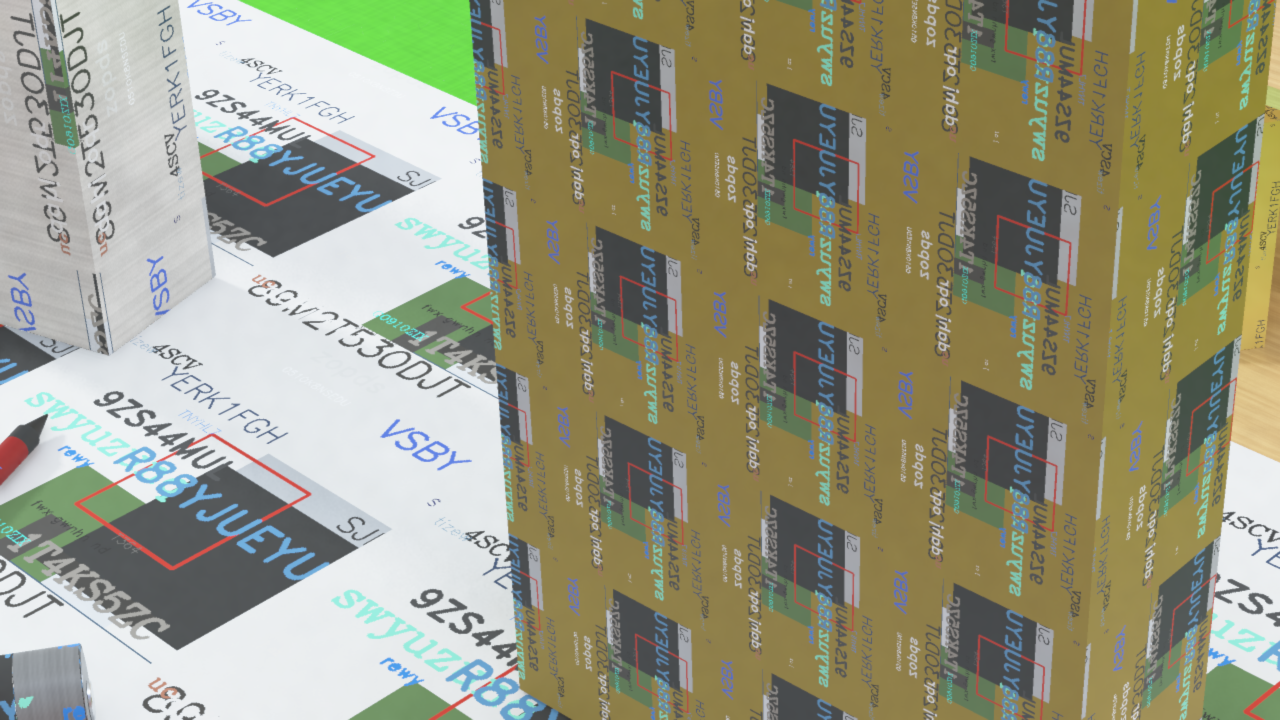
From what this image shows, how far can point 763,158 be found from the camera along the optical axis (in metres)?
0.602

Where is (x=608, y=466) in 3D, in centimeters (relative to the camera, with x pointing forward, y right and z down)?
(69.2, -0.8, 2.8)

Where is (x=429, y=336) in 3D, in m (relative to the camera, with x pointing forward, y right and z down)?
(0.939, -0.076, -0.008)

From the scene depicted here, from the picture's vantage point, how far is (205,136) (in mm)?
1080

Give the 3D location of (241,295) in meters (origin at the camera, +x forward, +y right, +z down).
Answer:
(0.969, -0.148, -0.024)

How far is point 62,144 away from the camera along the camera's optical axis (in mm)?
892

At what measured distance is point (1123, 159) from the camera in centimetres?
53.0

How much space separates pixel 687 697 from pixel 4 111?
346 mm

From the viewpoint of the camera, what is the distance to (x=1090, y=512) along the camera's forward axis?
1.892ft

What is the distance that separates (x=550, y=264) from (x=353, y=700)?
0.167 metres

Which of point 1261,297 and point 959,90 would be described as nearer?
point 959,90

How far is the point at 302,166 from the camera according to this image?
3.460 feet

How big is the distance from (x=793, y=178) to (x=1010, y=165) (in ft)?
0.209

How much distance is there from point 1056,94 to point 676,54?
0.107 metres

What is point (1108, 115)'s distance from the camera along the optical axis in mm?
527

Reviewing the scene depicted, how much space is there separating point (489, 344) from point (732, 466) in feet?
0.950

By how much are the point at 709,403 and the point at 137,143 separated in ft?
1.121

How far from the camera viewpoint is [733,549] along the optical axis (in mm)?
670

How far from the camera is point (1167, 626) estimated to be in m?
0.625

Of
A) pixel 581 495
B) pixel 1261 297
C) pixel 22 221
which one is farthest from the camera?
pixel 1261 297

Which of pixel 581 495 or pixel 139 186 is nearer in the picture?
pixel 581 495

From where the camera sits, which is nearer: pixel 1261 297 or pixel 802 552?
pixel 802 552

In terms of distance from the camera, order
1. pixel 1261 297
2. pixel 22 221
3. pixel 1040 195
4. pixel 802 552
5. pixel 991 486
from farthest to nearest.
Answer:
pixel 1261 297 → pixel 22 221 → pixel 802 552 → pixel 991 486 → pixel 1040 195
